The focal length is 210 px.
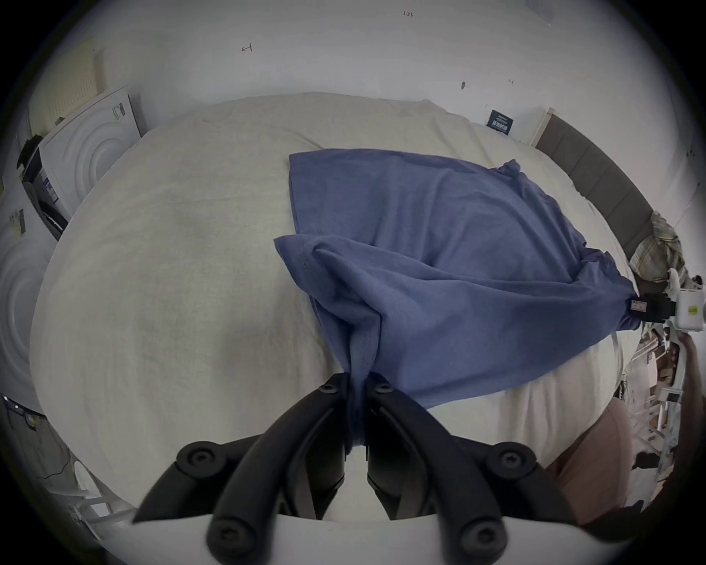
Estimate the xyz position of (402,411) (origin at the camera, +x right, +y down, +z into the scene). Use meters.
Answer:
(0.018, 0.049, 0.069)

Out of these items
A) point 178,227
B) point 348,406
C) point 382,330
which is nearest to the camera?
point 348,406

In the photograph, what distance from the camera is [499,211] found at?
0.26 metres

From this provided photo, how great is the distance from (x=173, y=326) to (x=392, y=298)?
0.19 m

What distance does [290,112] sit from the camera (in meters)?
0.40

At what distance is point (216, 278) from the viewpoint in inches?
6.66

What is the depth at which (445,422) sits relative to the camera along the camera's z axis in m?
0.14

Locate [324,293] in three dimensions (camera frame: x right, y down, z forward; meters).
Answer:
(-0.019, 0.007, 0.138)

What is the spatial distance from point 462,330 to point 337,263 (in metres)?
0.12

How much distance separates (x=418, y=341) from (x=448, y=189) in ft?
0.78

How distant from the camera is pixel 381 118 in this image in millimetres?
429

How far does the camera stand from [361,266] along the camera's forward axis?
0.15 m

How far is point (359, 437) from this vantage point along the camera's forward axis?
0.09m

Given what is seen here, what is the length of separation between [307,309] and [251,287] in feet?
0.18

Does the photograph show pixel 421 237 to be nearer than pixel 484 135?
Yes

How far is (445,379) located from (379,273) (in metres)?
0.10

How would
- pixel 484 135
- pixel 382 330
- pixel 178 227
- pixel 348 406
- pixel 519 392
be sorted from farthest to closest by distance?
pixel 484 135 > pixel 178 227 > pixel 519 392 > pixel 382 330 > pixel 348 406

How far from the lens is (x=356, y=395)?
3.66 inches

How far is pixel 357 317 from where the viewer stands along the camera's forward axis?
0.13 meters

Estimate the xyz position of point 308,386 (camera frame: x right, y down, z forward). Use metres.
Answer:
(-0.033, 0.076, 0.140)

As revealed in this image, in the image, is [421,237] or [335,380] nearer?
[335,380]

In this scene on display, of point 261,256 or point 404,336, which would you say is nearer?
point 404,336

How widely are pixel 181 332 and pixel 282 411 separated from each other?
0.369 ft
